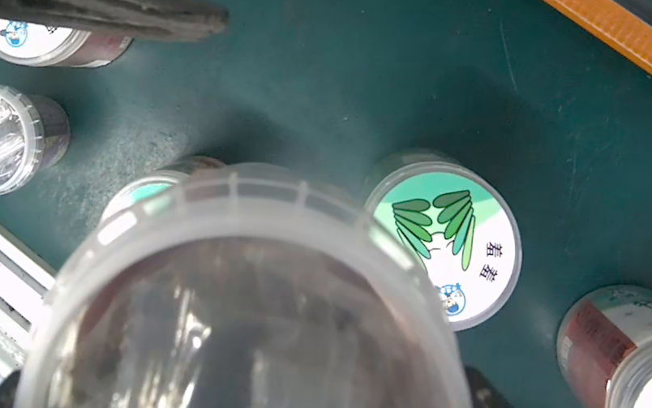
Which is nearer to the camera, would you say: the point at (555,15) or the point at (97,263)?

It's the point at (97,263).

how far apart the point at (233,147) and the point at (21,88)

Roughly 17.8 cm.

Based on this photo, what's the distance between the point at (306,49) and the point at (43,159)?

About 20.0 cm.

Find the depth of the point at (306,49).

I'd say 38.3 cm.

Depth reading at the point at (21,88)?

Around 39.2 cm.

What's the depth to the point at (408,79)?

I'd say 38.6 cm.

Give the depth of the point at (43,159) relative to the camera.

That's 35.6 cm.

Between the point at (555,15) and the point at (408,79), how far is it?

Around 10.1 cm, point to point.

